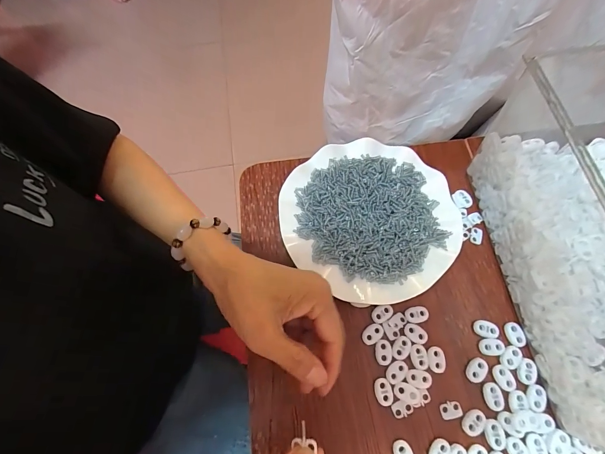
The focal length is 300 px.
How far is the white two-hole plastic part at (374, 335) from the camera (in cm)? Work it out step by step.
Opposite edges: (362, 341), (382, 326)
Real span ≈ 2.4 cm
Apparent span = √((382 - 362)² + (341 - 326)²) = 25 px
Distance = focal length × real span / apparent span = 300 × 2.4 / 25 = 28.8 cm
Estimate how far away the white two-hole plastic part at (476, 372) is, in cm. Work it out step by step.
Opposite edges: (476, 357), (476, 383)
Real span ≈ 2.4 cm
Apparent span = 383 - 357 = 26 px
Distance = focal length × real span / apparent span = 300 × 2.4 / 26 = 27.7 cm
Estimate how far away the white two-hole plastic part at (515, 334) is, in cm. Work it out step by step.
Opposite edges: (508, 322), (521, 347)
Real span ≈ 2.7 cm
Apparent span = √((521 - 508)² + (347 - 322)²) = 28 px
Distance = focal length × real span / apparent span = 300 × 2.7 / 28 = 28.9 cm
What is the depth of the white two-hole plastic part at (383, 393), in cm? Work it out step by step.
Opposite edges: (380, 377), (387, 406)
Real span ≈ 2.7 cm
Apparent span = √((387 - 380)² + (406 - 377)²) = 30 px
Distance = focal length × real span / apparent span = 300 × 2.7 / 30 = 27.0 cm
